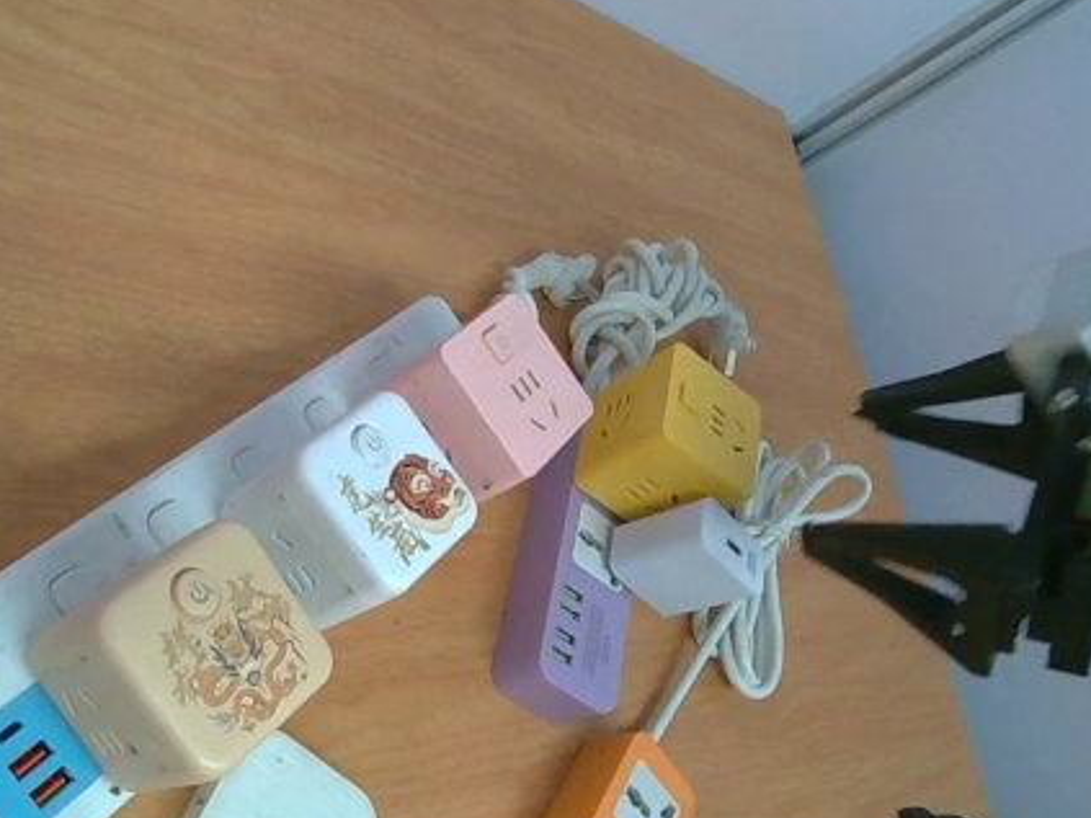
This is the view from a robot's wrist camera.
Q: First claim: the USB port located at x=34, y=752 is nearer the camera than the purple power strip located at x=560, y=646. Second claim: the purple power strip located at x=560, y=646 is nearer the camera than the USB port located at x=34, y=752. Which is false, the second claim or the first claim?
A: The second claim.
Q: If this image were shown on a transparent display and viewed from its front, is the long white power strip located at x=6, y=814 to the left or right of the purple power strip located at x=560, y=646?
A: Left.
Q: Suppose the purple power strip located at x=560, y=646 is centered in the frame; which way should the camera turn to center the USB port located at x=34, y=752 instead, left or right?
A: Left.
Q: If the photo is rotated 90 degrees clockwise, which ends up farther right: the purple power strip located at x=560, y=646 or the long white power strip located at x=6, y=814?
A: The purple power strip.
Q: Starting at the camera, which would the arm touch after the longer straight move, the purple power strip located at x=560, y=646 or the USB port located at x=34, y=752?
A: The purple power strip.
